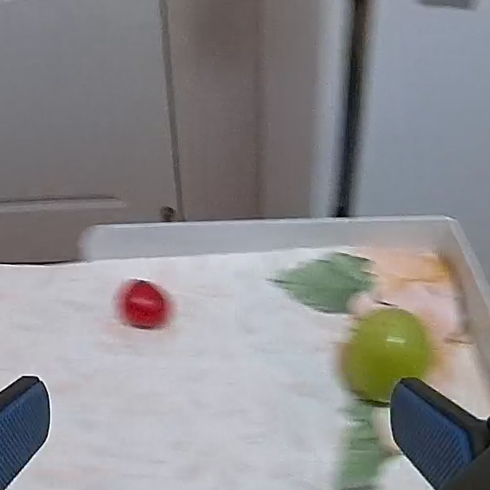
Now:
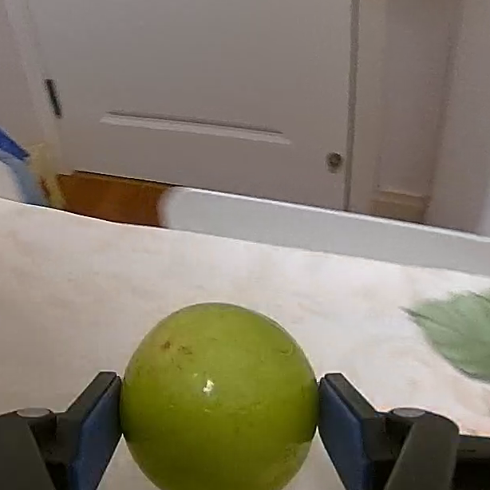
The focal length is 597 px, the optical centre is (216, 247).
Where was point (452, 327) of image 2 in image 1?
[306, 284]
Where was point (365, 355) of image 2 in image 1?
[253, 315]
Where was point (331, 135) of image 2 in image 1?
[161, 191]
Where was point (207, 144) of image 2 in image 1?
[49, 219]
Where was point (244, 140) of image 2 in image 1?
[82, 210]
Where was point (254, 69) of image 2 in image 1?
[83, 143]
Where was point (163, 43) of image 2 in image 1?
out of view
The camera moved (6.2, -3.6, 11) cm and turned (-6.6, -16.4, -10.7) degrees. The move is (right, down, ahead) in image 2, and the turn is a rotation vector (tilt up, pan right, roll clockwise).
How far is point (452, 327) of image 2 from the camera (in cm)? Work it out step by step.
In image 1: (306, 284)
Lens distortion: too large to triangulate
Depth ≈ 26.9 cm
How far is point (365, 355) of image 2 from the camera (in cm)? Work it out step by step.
In image 1: (253, 315)
Lens distortion: too large to triangulate
Depth ≈ 26.7 cm
